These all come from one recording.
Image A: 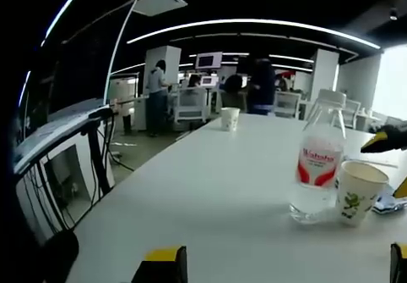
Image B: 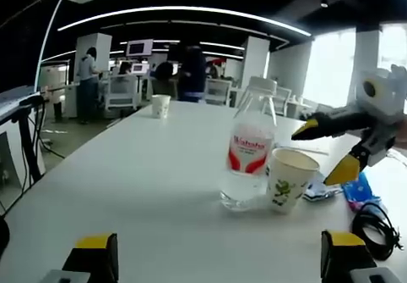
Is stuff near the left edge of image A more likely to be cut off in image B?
yes
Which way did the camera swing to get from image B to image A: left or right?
left
